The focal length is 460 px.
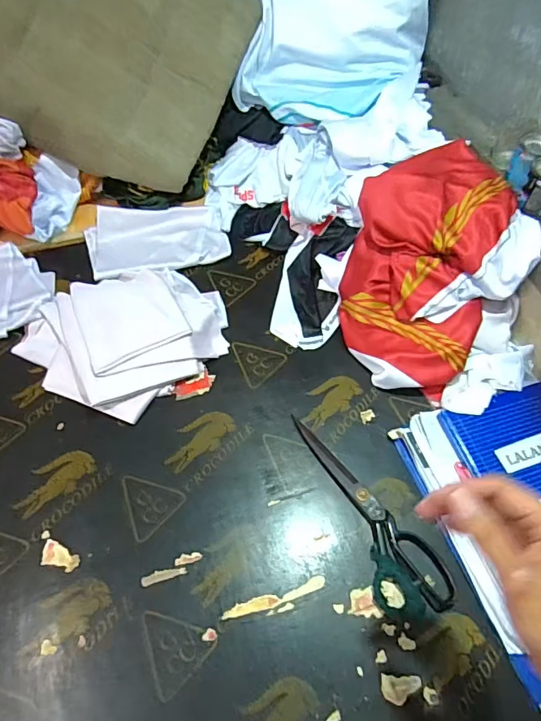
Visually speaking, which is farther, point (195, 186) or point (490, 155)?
point (195, 186)

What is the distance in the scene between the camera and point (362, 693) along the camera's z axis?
495 mm

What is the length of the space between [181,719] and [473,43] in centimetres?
100.2

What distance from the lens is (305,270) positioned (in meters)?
0.805

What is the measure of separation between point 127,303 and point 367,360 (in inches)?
15.09

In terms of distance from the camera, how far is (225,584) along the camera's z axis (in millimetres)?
555

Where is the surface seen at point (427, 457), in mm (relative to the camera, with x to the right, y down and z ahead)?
(209, 129, 615)

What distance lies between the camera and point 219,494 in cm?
61.1

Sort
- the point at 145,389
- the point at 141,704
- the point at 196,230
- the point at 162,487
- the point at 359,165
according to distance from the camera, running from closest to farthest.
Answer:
the point at 141,704 < the point at 162,487 < the point at 145,389 < the point at 359,165 < the point at 196,230

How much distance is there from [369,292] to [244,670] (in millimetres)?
525

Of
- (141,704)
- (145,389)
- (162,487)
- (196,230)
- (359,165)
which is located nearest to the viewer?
(141,704)

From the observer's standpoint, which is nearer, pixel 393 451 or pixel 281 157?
pixel 393 451

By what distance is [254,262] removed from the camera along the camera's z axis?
844 mm

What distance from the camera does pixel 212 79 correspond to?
2.582 feet

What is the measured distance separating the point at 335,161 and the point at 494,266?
1.030 feet

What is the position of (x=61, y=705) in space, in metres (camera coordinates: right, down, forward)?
(-0.216, 0.356, 0.477)

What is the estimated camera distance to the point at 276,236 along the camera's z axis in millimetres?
842

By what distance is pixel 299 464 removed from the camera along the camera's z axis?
2.076 feet

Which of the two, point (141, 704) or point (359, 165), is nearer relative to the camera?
point (141, 704)

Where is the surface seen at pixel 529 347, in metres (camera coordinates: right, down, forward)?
(0.382, -0.019, 0.682)

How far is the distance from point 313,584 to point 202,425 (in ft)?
0.843

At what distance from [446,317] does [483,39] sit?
43.8cm

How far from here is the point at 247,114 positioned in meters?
0.871
